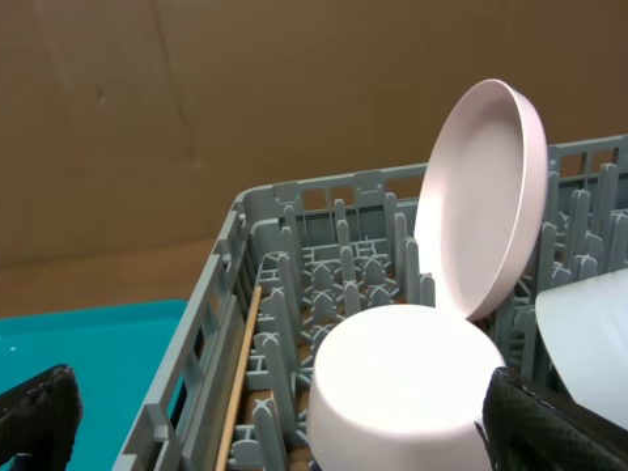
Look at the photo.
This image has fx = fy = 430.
Checking: how far is the surface at <101, 336> from my camera right now?
Answer:
43.5 cm
depth of the surface at <377, 264>
Answer:
45.2 cm
Which has more distance from the camera: the surface at <418, 402> or the surface at <471, 266>?
Answer:
the surface at <471, 266>
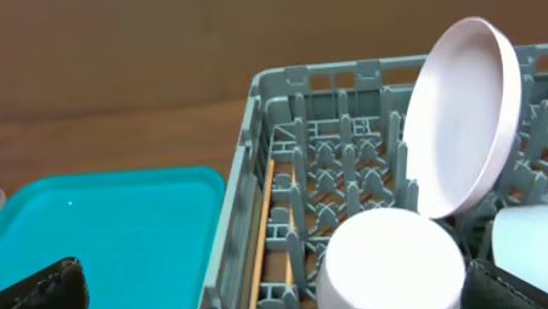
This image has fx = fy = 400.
Checking: how far is the surface at <369, 65> from my camera right now?
Answer:
50.5 cm
depth of the surface at <377, 203>
Answer:
42.8 cm
Which has more distance from the camera: the surface at <193, 74> or the surface at <433, 114>?
Answer:
the surface at <193, 74>
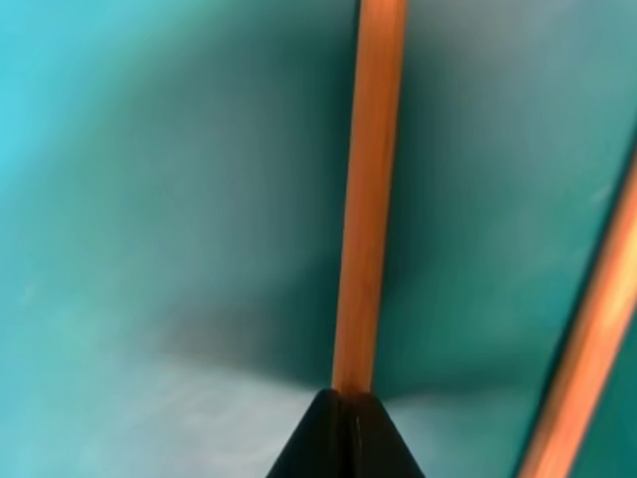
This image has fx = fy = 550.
Checking: how far is the surface at <460, 473> from my camera right now?
Answer:
10.7 cm
depth of the surface at <43, 102>
Answer:
9.6 cm
Which has more distance from the camera: the surface at <147, 446> or the surface at <386, 139>?
Answer:
the surface at <147, 446>
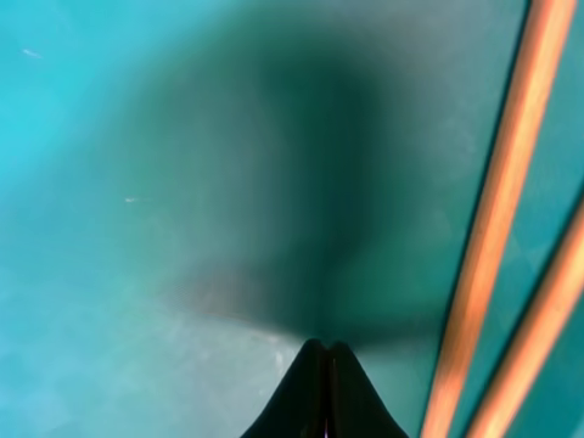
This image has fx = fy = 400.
Checking: how far is the surface at <123, 184> from my camera right now?
Answer:
9.5 cm
depth of the surface at <456, 164>
Answer:
8.4 cm
